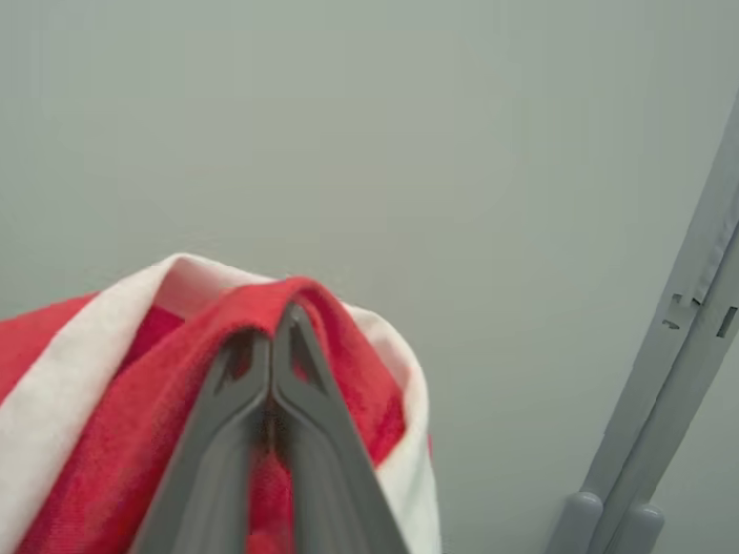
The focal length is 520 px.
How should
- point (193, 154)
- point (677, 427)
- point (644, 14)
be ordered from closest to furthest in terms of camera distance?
point (644, 14)
point (193, 154)
point (677, 427)

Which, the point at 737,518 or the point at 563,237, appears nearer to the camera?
the point at 563,237

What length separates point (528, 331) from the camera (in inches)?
25.42

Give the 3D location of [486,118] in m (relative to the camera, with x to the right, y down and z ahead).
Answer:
(0.119, -0.166, 0.576)

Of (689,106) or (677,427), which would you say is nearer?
(689,106)

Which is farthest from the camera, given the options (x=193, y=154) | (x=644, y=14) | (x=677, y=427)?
(x=677, y=427)

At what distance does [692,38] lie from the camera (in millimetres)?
543

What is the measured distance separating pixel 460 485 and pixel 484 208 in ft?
1.186

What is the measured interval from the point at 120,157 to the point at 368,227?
0.330m

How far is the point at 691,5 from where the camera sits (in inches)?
20.99

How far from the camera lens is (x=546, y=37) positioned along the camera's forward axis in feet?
1.793

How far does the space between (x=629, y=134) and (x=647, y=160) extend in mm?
33

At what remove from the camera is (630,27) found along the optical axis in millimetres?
541

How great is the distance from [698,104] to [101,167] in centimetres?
66.1

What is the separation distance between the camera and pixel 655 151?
58.0 cm

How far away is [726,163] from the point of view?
1.909 feet

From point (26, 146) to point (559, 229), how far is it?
0.672 meters

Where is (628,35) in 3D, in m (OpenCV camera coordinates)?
(0.241, -0.230, 0.543)

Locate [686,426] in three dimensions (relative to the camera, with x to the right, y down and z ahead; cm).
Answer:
(35.0, 16.8, 66.2)

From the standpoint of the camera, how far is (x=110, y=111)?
1.948 feet

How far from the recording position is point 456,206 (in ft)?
1.994

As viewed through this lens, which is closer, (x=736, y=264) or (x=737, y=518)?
(x=736, y=264)

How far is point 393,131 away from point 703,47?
290 millimetres
